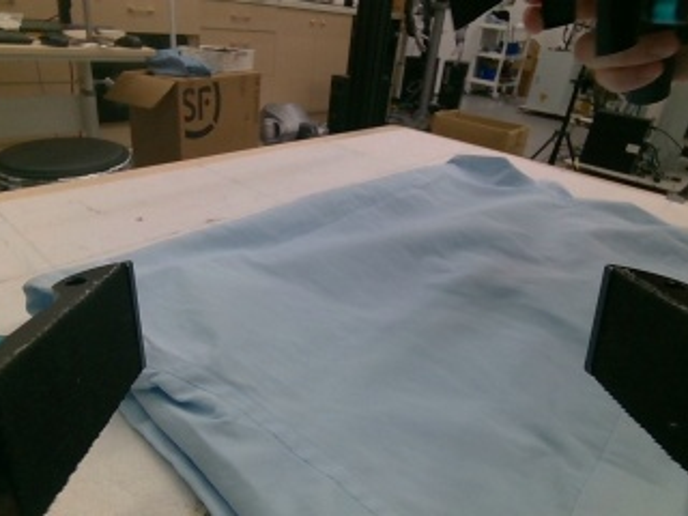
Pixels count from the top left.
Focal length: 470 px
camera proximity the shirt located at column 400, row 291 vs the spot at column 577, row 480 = spot at column 577, row 480
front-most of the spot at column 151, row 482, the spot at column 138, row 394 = spot at column 151, row 482
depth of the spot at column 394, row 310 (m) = 0.287
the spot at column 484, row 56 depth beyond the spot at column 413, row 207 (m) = 4.721
